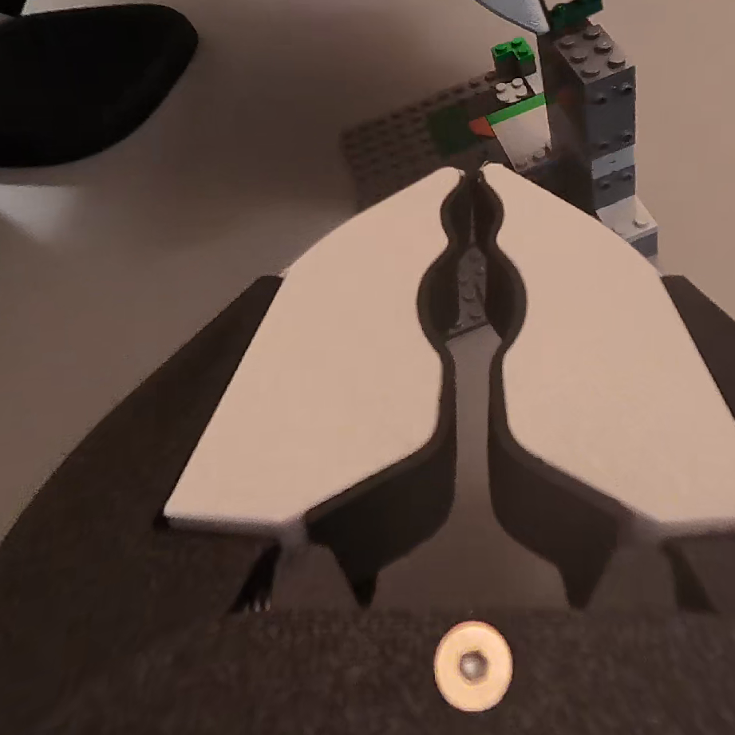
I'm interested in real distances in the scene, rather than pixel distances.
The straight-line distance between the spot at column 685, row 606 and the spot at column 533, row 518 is 0.7 inches.
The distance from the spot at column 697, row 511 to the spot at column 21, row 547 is 2.6 inches.
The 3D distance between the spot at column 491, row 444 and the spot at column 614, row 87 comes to 5.4 inches.
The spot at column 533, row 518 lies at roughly 3.0 inches from the camera.
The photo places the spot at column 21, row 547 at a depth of 2.9 inches.
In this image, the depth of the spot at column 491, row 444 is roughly 3.1 inches.
